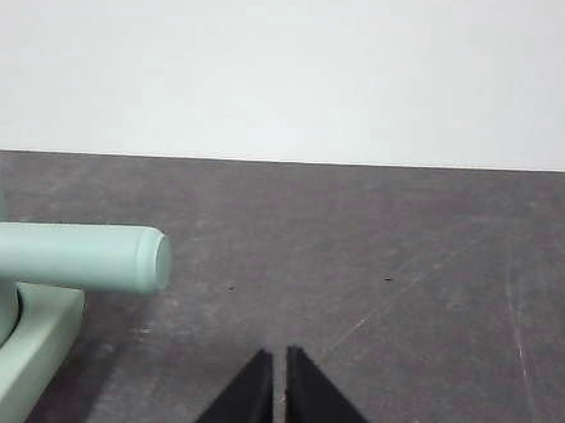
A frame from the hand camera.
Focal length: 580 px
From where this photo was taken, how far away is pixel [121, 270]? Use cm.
24.7
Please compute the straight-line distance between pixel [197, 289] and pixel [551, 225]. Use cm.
36.1
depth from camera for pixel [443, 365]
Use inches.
14.6
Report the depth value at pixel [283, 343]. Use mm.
386
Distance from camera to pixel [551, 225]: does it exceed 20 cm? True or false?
True
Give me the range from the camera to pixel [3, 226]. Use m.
0.262
